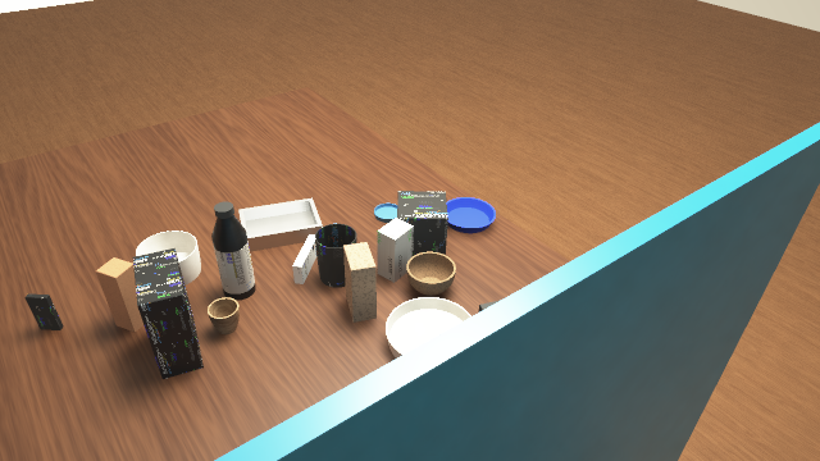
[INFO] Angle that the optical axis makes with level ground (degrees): 36
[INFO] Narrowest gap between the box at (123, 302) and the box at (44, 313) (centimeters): 8.4
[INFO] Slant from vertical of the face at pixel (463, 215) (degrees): 90
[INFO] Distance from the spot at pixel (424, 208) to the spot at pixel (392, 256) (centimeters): 12.6
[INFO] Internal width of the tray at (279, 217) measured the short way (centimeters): 8.7
